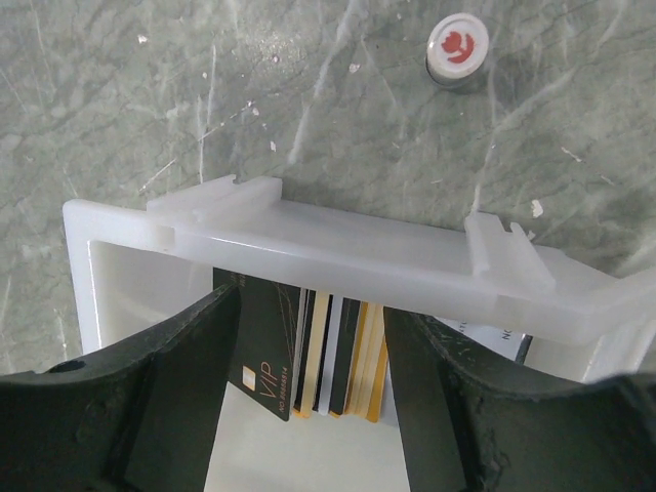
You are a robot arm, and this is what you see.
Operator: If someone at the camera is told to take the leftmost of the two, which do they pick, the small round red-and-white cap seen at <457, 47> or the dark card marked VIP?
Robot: The dark card marked VIP
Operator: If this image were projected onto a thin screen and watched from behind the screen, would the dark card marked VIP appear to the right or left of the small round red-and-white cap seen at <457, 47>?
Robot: Right
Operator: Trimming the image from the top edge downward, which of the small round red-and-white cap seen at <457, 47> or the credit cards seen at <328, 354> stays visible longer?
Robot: The credit cards
